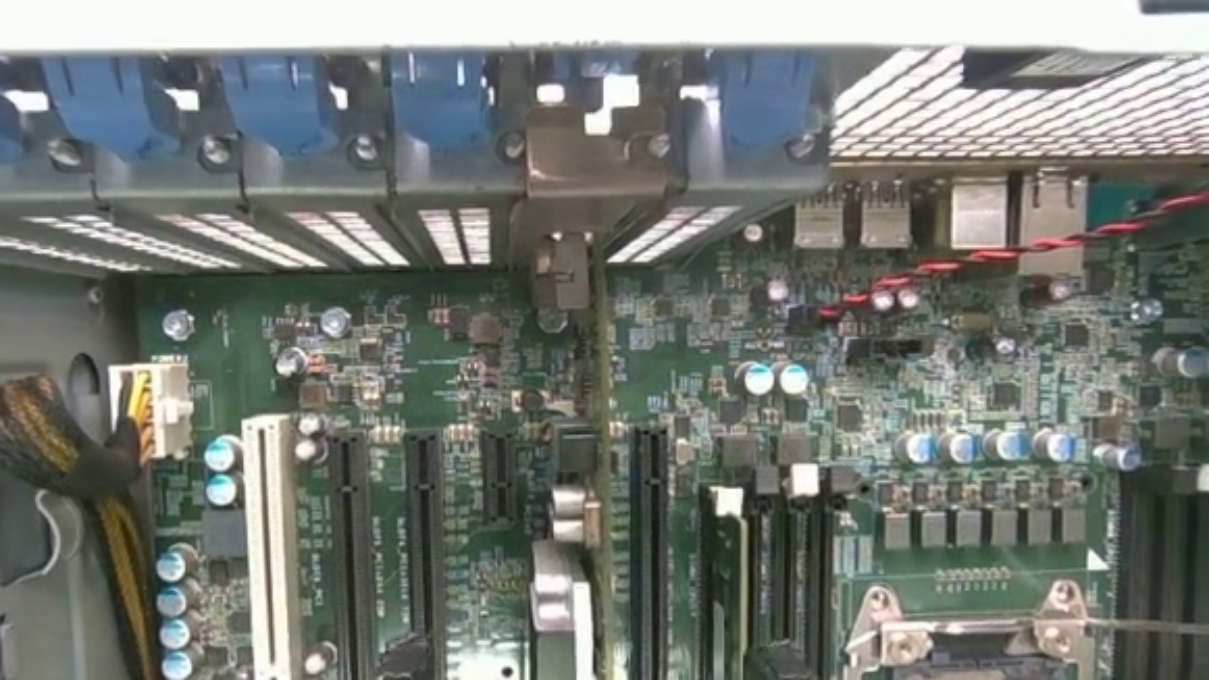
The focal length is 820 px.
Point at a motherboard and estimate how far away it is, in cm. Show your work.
Pixel: (860, 456)
Edges: (162, 590), (1119, 528)
Apparent span = √((1119 − 162)² + (590 − 528)²) = 959 px
True span ≈ 27.1 cm
Distance = focal length × true span ÷ apparent span = 820 × 27.1 ÷ 959 = 23.2 cm
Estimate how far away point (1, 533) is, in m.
0.167
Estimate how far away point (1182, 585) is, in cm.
23.7
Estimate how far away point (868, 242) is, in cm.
21.2
